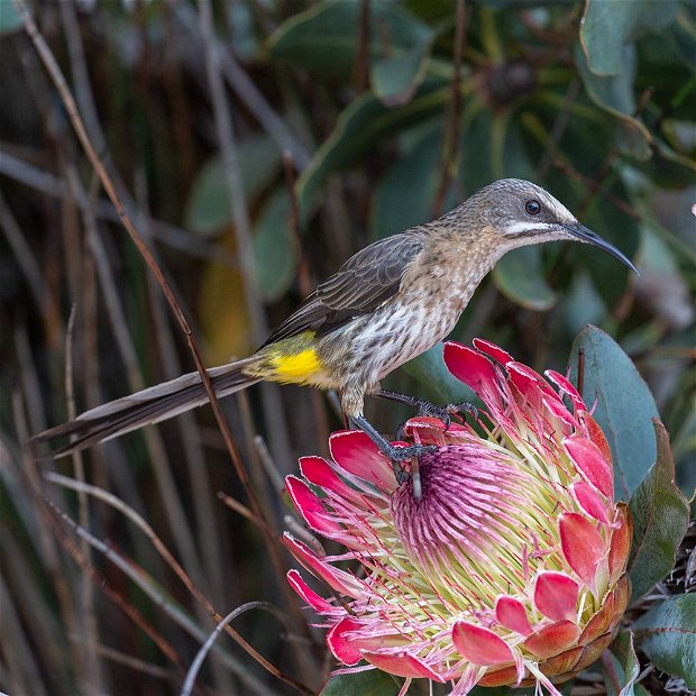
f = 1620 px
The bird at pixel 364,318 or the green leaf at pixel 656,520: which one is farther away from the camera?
The bird
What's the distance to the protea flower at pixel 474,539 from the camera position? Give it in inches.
23.3in
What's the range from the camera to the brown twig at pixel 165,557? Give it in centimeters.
60.6cm
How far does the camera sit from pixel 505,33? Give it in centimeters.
82.0cm
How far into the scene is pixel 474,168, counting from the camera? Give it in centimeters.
82.0cm
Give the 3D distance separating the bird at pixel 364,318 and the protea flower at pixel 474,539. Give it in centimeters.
11.8cm
